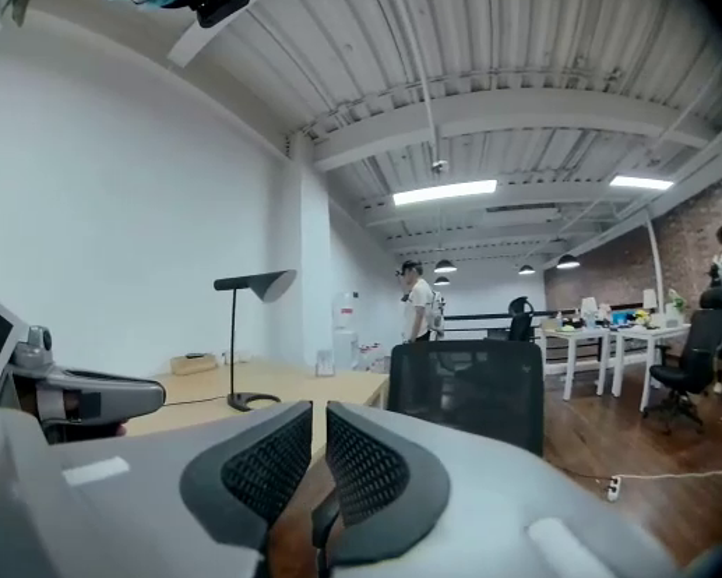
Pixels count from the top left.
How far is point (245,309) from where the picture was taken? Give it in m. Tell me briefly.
Point (245,309) lies at roughly 1.39 m from the camera.
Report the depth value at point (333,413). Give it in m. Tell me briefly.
Point (333,413) sits 0.09 m from the camera.
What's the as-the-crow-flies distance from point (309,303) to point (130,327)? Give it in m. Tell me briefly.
Going straight from point (309,303) to point (130,327) covers 1.28 m.
